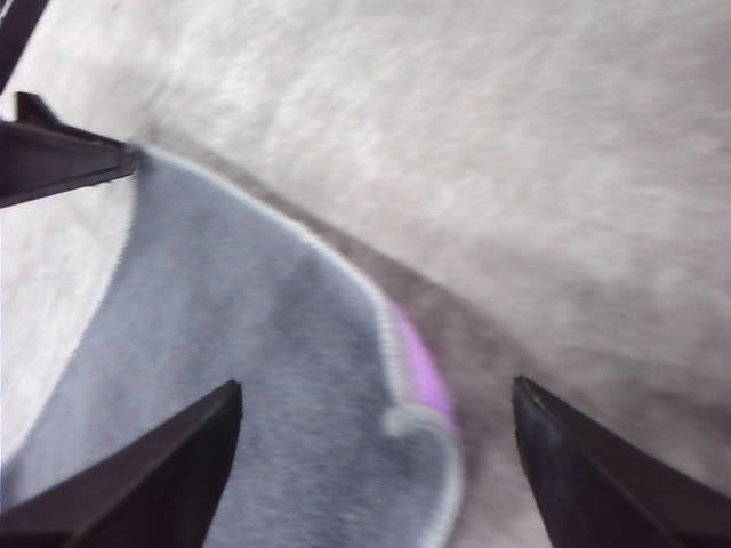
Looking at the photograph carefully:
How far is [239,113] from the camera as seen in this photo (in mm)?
271

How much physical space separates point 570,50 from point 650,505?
13.9cm

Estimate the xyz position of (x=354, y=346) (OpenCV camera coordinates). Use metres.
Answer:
(-0.007, 0.026, 0.181)

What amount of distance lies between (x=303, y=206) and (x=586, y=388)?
13.5cm

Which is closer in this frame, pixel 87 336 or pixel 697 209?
pixel 697 209

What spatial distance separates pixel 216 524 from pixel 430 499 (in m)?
0.094

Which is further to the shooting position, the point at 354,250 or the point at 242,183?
the point at 242,183

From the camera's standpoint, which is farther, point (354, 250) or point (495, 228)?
point (354, 250)

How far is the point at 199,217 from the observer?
0.869ft

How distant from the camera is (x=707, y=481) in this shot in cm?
11.3

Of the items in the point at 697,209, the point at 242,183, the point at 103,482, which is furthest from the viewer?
the point at 242,183

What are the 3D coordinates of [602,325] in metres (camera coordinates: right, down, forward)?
(0.059, 0.014, 0.135)

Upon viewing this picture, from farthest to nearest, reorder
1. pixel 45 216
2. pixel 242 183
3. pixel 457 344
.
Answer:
pixel 45 216, pixel 242 183, pixel 457 344

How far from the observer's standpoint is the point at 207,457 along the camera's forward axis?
0.335 ft

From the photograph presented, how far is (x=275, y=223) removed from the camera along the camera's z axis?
227 mm

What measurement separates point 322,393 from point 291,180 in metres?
0.097

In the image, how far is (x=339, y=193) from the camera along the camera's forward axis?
0.684 feet

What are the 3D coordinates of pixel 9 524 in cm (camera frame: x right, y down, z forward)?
(-4.9, 3.4, 6.8)

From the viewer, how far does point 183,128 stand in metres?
0.303

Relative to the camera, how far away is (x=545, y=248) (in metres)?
0.150

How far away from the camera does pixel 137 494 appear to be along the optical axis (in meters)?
0.078

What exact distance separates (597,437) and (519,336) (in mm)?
54

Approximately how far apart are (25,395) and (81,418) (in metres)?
0.082
